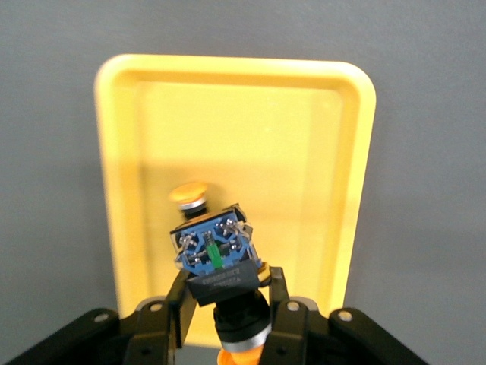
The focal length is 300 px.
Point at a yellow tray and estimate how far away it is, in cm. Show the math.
Position in the image: (274, 132)
Endpoints: (105, 185), (362, 183)
Apparent size = √((362 - 105)² + (185 - 183)²) = 257 px
Real size ≈ 26.6 cm
Depth = focal length · real size / apparent size = 300 · 26.6 / 257 = 31.1 cm
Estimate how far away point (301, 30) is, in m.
0.28
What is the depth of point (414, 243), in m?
0.33
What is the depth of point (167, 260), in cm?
36.8
